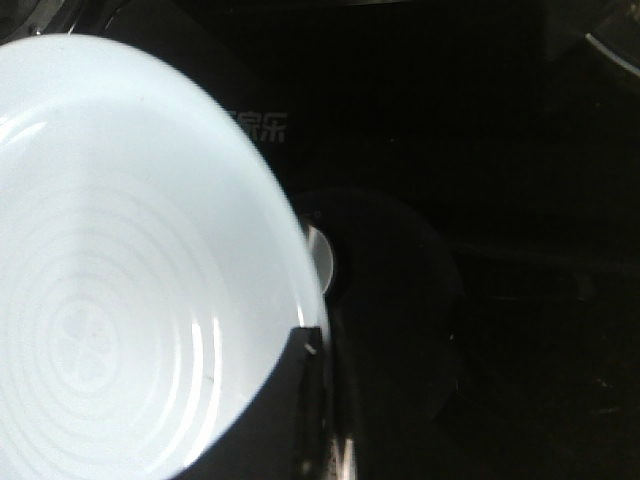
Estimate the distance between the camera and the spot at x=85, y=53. 132 mm
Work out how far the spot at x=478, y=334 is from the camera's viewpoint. 200 mm
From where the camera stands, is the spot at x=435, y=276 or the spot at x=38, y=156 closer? the spot at x=38, y=156
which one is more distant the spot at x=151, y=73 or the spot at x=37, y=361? the spot at x=37, y=361
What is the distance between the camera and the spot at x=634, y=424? 176 mm
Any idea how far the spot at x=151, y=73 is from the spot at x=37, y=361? 94 mm
